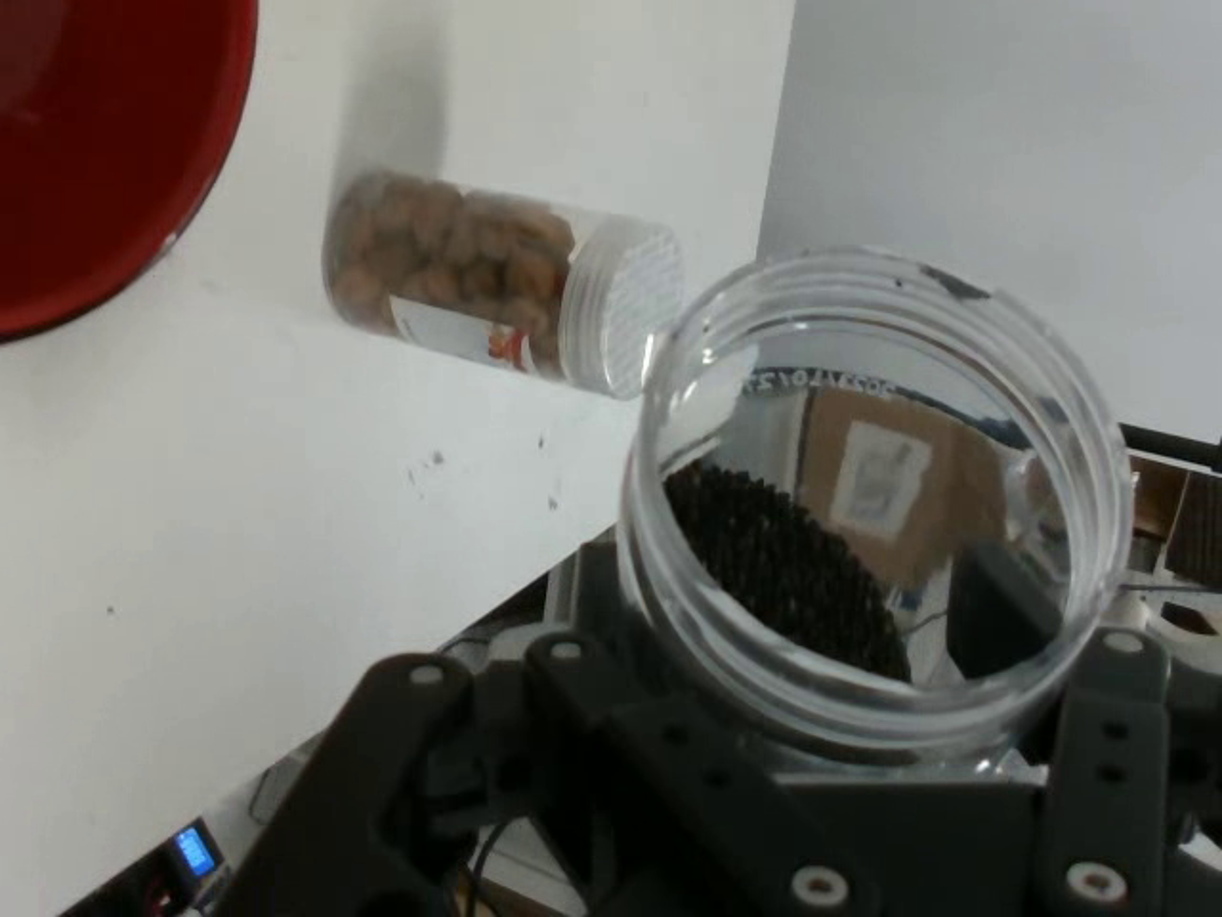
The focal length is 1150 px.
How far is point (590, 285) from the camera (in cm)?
38.6
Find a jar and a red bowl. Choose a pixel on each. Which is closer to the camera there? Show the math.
Jar: pixel (537, 287), depth ≈ 39.6 cm
Red bowl: pixel (121, 90), depth ≈ 29.1 cm
Compare the depths: 29.1 < 39.6
Answer: red bowl
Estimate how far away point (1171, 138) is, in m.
0.993
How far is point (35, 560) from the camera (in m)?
0.350
